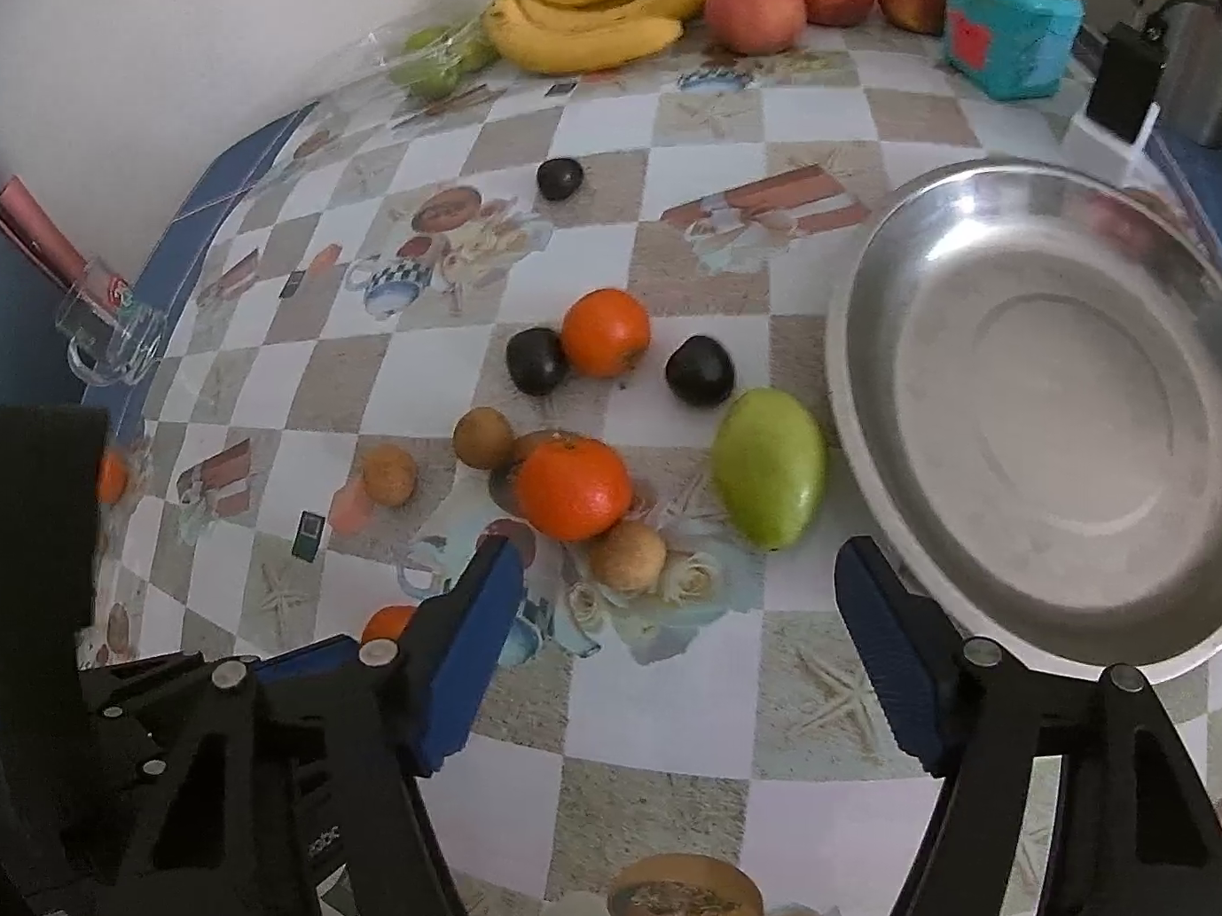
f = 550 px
estimated width of the green mango at (767, 451): 4 cm
lens-to-green mango at (767, 451) distance: 17 cm
depth at the steel plate: 19 cm
